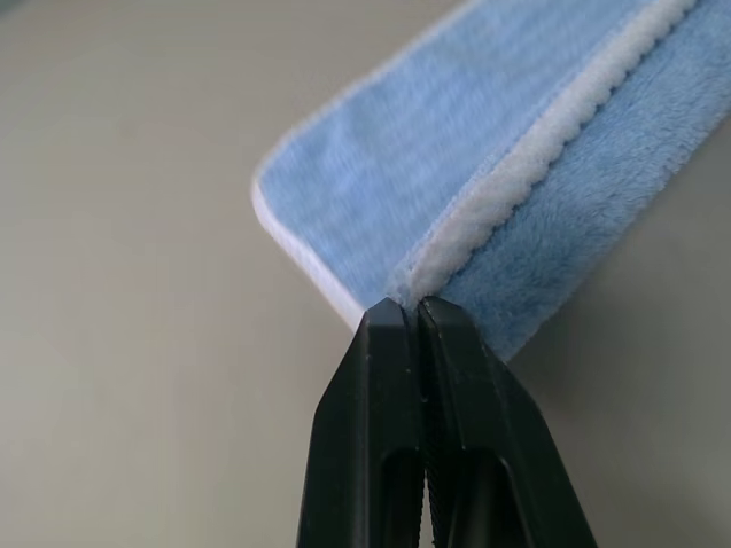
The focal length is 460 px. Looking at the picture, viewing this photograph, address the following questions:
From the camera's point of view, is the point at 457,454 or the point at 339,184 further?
the point at 339,184

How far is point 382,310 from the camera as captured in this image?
0.290 ft

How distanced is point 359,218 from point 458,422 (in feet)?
0.296

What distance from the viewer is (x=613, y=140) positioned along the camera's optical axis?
0.127 m

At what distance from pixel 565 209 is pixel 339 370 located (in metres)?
0.080

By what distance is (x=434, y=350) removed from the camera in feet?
0.243

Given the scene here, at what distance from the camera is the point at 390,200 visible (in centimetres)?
14.1

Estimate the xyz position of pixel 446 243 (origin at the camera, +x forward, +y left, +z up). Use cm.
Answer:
(10.7, -1.9, 0.7)

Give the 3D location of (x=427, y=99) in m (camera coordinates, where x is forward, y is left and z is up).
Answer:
(0.166, -0.023, 0.064)

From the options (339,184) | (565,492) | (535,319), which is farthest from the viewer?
(339,184)

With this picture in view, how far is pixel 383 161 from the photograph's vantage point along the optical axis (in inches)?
6.02

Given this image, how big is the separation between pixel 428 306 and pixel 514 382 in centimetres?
2.5

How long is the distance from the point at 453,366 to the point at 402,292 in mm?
34

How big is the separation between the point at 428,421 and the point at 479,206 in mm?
60

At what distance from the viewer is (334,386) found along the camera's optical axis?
0.068m

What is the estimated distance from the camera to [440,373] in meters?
0.069

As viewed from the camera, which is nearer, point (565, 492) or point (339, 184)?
point (565, 492)

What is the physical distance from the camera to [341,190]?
5.97 inches

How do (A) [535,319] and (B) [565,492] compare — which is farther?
(A) [535,319]

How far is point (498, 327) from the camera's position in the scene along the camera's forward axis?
10.6 centimetres

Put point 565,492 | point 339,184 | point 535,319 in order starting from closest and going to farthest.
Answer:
point 565,492, point 535,319, point 339,184

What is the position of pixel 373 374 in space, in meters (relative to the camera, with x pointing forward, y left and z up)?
(0.068, -0.001, -0.015)
